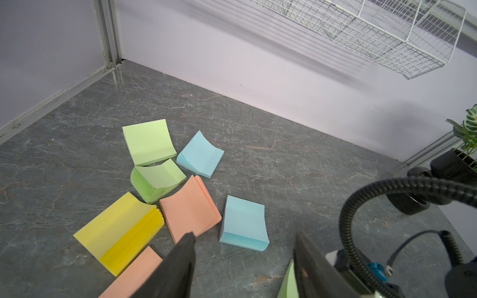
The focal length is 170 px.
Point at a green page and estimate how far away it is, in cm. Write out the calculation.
Pixel: (148, 138)
Opposite edges: (143, 123), (156, 162)
Size in pixels = √((156 − 143)² + (162 − 123)²) = 41 px
True size ≈ 7.7 cm
Depth = focal length × true size / size in pixels = 170 × 7.7 / 41 = 31.9 cm
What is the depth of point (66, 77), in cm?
40.2
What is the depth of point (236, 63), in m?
0.527
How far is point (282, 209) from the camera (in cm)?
35.4
